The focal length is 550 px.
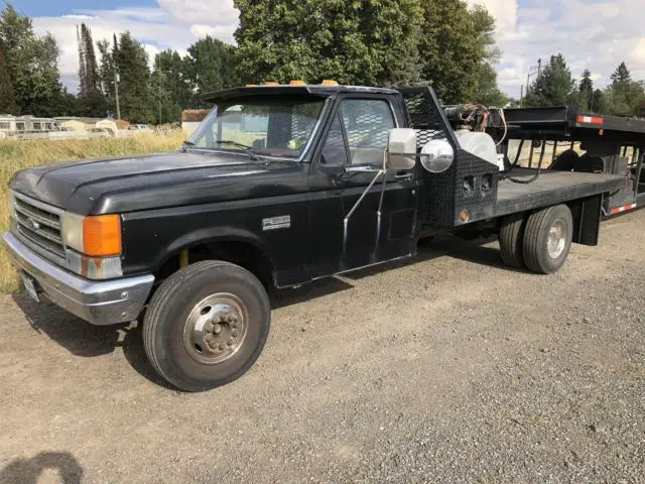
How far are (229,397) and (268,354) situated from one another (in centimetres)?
69

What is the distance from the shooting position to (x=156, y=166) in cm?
387

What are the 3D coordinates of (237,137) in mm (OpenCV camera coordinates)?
(-717, -878, 4625)

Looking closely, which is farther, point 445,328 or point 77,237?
point 445,328

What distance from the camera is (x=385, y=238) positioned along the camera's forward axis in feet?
15.2

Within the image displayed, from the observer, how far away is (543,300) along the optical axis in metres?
5.49

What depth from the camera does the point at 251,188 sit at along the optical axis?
3723mm

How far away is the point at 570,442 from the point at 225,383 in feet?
7.11

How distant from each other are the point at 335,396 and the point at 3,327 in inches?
118

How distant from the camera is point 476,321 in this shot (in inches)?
195

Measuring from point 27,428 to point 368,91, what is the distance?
11.2 feet

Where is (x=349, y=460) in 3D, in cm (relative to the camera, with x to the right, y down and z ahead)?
(14, 118, 297)

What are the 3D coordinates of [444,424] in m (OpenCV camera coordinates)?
(0.74, 1.09, 3.30)

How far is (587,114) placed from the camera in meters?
6.18

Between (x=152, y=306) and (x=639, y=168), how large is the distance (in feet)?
26.2

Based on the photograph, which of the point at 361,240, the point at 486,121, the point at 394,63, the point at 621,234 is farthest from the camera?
the point at 394,63

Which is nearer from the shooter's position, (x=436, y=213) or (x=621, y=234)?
(x=436, y=213)

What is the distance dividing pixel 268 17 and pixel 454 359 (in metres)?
27.2

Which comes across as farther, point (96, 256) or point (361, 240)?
point (361, 240)

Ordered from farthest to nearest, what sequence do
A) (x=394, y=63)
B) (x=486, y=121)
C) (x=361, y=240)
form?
1. (x=394, y=63)
2. (x=486, y=121)
3. (x=361, y=240)

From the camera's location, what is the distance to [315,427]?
3.29 metres

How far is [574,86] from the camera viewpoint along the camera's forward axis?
77750 mm

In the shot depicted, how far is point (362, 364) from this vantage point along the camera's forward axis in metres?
4.11
